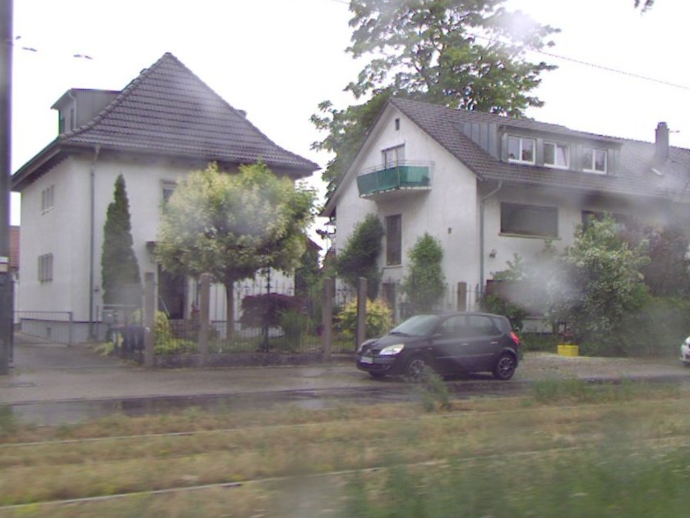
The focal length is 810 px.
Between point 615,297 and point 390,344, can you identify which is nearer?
point 390,344

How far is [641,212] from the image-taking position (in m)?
36.8

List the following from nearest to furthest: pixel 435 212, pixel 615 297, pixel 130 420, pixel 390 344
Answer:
pixel 130 420, pixel 390 344, pixel 615 297, pixel 435 212

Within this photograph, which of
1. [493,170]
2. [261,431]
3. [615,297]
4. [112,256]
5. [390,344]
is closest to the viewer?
[261,431]

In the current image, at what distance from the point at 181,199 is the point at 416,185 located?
13721 mm

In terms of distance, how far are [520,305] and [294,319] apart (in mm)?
10960

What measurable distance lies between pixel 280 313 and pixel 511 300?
1112 centimetres

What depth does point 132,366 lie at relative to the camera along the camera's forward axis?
1929 cm

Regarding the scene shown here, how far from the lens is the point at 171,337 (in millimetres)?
23090

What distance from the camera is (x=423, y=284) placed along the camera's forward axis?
33.2 m

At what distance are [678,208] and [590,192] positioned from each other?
5.58m

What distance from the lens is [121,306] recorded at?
84.2 ft

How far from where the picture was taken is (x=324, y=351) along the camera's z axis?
22226 mm

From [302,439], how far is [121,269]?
60.4 feet

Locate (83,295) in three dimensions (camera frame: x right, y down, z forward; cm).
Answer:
(-870, 117, 2663)

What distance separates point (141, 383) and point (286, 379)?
10.5 feet

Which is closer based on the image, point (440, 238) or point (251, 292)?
point (251, 292)

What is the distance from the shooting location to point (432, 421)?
10.5m

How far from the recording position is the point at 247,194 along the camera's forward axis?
22934 mm

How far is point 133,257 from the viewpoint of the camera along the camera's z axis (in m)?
26.7

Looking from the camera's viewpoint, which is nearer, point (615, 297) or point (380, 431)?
point (380, 431)

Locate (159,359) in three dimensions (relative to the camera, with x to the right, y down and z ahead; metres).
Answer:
(-4.60, 2.39, 19.89)

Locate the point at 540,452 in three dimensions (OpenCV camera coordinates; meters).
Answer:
(2.02, 1.92, 8.39)
